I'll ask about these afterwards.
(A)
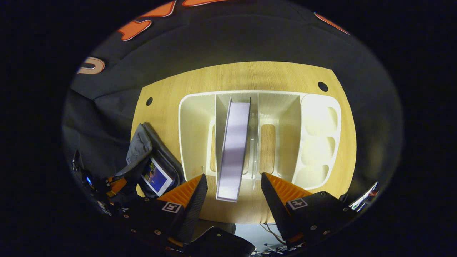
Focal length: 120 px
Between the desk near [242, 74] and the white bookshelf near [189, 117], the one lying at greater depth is the desk.
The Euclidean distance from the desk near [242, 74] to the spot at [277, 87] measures 0.139 metres.
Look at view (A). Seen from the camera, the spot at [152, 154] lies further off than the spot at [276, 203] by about 0.300 metres.
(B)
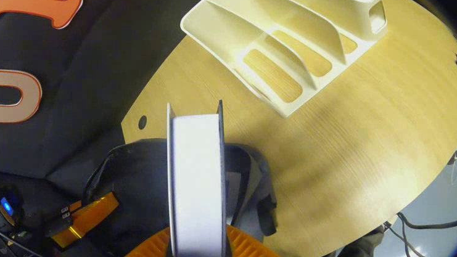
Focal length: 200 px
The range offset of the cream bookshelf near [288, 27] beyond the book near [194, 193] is 0.267 metres.
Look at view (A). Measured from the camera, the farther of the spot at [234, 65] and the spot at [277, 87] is the spot at [234, 65].
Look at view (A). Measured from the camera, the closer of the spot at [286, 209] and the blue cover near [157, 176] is the spot at [286, 209].
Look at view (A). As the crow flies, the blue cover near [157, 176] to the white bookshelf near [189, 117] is 0.331 metres.
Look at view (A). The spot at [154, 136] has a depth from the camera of 0.416 metres.
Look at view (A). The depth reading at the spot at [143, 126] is 0.414 metres.
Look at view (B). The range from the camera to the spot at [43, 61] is 0.333 metres.
